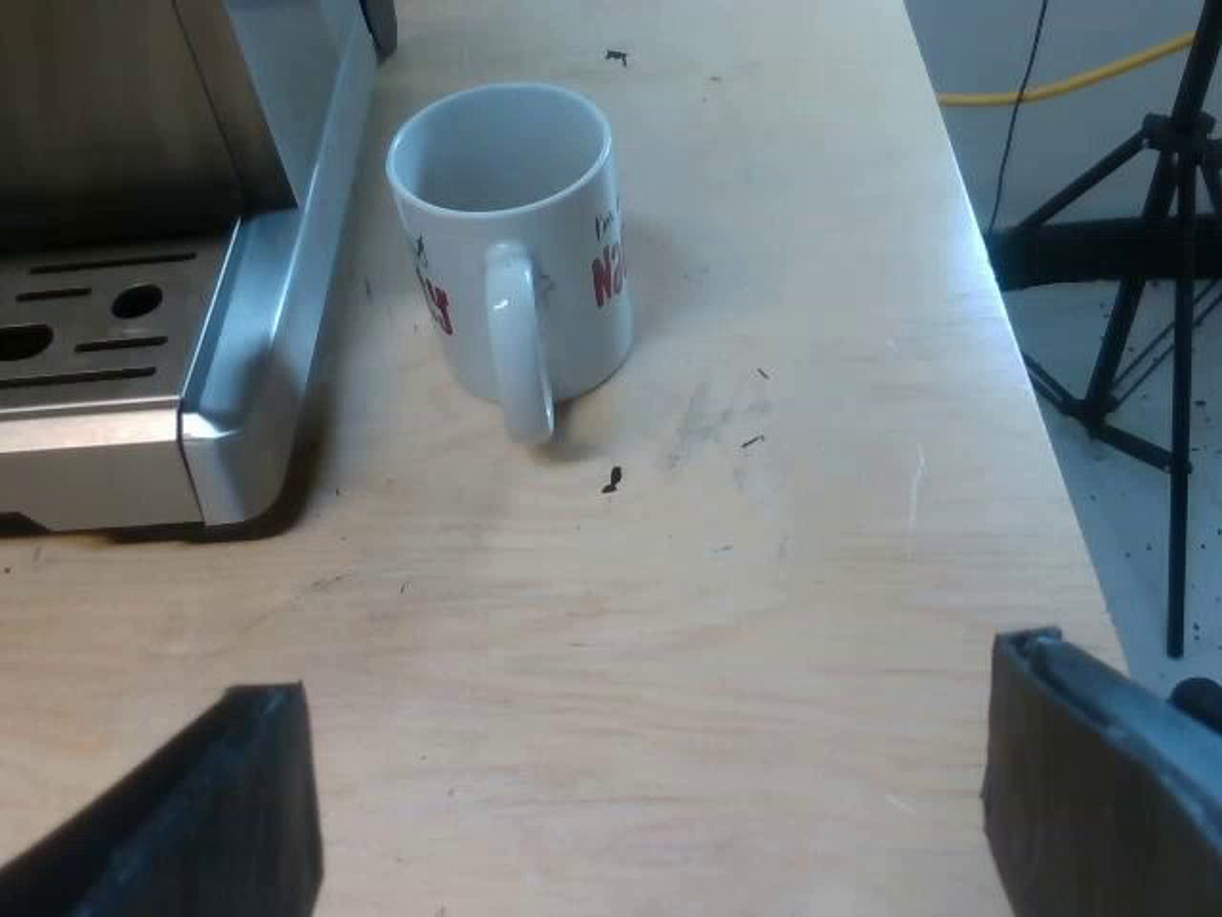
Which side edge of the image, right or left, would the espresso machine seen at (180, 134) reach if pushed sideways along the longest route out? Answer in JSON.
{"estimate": "right"}

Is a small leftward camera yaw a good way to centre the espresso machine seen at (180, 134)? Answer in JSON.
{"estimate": "yes"}

